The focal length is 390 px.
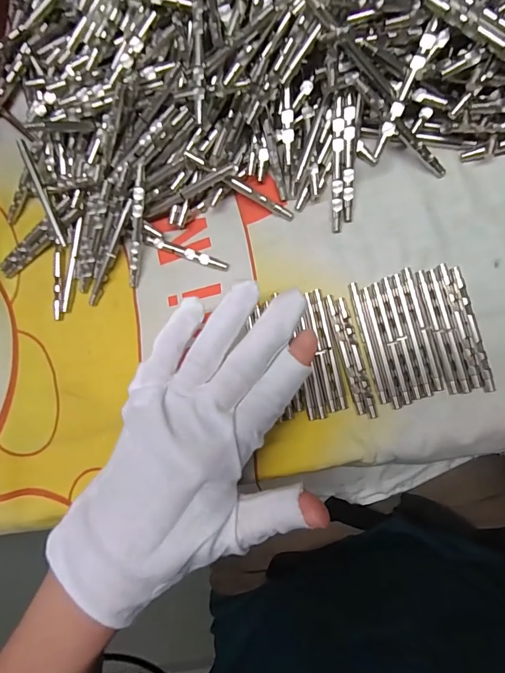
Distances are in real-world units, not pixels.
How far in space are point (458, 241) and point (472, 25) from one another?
9.7cm

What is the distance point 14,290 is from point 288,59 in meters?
0.21

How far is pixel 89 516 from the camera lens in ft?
0.64

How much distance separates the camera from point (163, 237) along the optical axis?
0.24 m

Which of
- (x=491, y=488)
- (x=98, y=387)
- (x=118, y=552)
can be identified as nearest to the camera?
(x=118, y=552)

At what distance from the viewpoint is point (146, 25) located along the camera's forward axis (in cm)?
19.9

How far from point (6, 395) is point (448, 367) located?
0.865ft

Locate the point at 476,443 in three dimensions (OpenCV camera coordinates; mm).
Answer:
(123, 59, 215)

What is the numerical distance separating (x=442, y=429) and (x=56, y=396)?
23.1cm

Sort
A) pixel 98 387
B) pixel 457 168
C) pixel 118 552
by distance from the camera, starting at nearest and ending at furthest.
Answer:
pixel 118 552, pixel 457 168, pixel 98 387

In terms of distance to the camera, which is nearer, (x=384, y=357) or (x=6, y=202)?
(x=384, y=357)

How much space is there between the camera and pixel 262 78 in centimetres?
19.6

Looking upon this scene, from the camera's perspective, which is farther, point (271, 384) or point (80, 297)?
point (80, 297)

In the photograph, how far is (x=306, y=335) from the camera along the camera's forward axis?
0.650 ft

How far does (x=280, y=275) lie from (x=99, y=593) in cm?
18.5

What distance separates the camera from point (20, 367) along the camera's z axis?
249 millimetres

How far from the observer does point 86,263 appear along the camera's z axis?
0.786 feet

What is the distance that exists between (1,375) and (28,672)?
16.0 centimetres

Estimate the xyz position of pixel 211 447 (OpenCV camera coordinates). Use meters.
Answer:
(-0.019, 0.051, 0.179)

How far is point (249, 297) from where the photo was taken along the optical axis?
19.2cm

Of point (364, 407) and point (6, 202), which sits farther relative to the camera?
point (6, 202)

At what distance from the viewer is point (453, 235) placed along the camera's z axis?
214mm

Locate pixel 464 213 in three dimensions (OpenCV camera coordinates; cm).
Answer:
(11.6, -6.7, 21.3)
